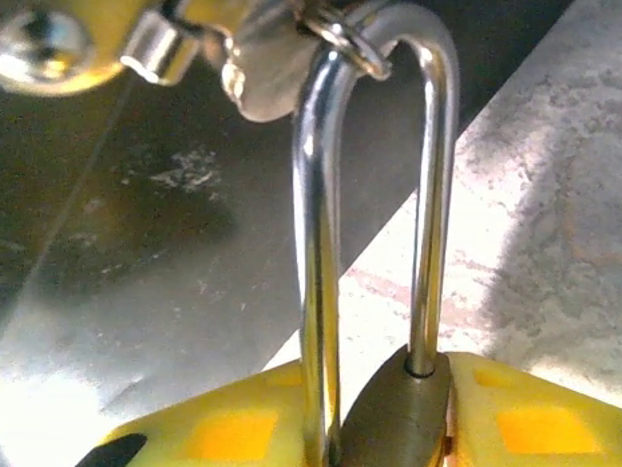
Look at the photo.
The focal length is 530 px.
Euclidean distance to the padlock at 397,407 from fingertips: 1.7 cm
